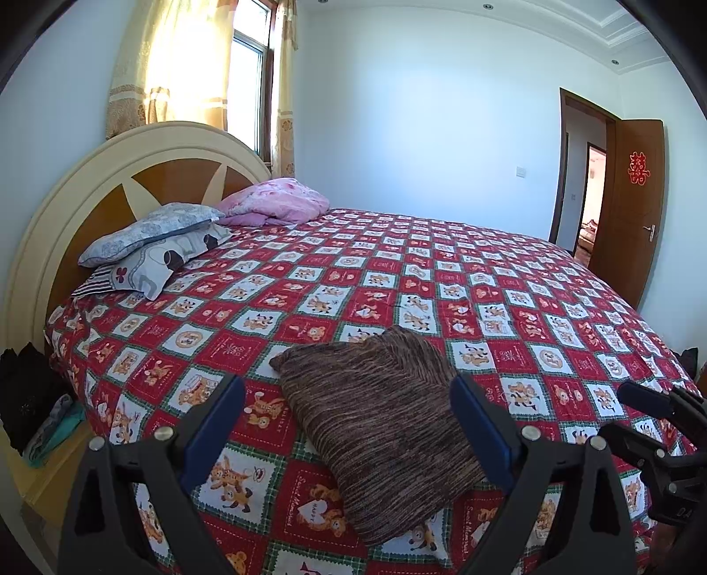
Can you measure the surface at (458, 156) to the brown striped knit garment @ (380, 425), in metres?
2.413 m
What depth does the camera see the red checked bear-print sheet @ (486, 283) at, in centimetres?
66.1 cm
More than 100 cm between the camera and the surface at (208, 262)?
no
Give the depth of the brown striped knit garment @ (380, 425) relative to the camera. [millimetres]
243 mm
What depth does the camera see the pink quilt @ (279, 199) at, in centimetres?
118.2 cm
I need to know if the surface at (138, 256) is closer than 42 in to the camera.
yes
